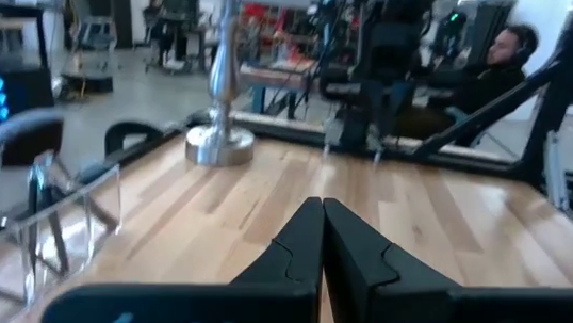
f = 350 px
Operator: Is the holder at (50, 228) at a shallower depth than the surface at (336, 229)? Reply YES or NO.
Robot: NO
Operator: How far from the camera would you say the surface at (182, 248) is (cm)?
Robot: roughly 38.7 centimeters
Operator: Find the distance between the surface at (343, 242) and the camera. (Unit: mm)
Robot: roughly 78 millimeters
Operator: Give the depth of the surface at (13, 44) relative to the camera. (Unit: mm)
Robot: roughly 3334 millimeters
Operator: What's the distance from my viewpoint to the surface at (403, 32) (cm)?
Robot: roughly 42.4 centimeters
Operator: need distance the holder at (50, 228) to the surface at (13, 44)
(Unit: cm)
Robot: roughly 404.3 centimeters
